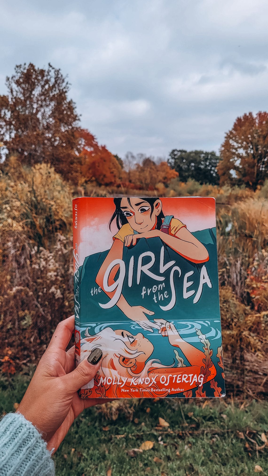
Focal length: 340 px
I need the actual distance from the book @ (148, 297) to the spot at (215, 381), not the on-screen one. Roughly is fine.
11 centimetres
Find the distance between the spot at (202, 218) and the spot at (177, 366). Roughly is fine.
16 centimetres
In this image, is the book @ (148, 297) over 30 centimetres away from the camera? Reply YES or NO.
YES
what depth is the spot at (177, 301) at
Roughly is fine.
36 centimetres
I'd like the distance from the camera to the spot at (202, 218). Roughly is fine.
37 centimetres
